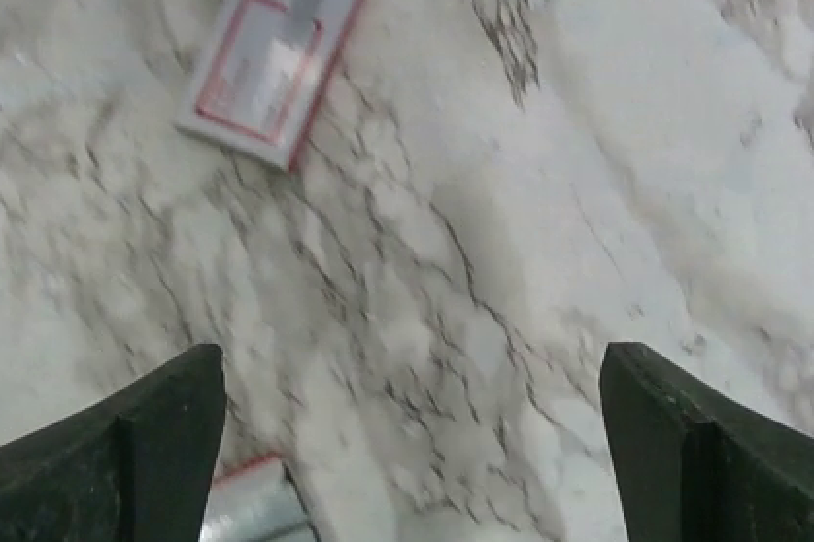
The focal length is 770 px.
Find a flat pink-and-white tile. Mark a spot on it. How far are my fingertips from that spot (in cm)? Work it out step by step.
Where the fingertips would meet: at (413, 356), depth ~ 14.9 cm
Flat pink-and-white tile: at (272, 51), depth ~ 24.7 cm
Forward = object depth - fingertip depth = 24.7 - 14.9 = 9.8 cm
Right of the fingertips ~ -5.0 cm
Down from the fingertips ~ -8.6 cm
Straight-line distance = sqrt(forward**2 + right**2 + down**2) = sqrt(9.8**2 + (-5.0)**2 + (-8.6)**2) = 14.0 cm
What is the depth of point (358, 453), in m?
0.248
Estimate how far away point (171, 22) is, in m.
0.250
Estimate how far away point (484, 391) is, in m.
0.253
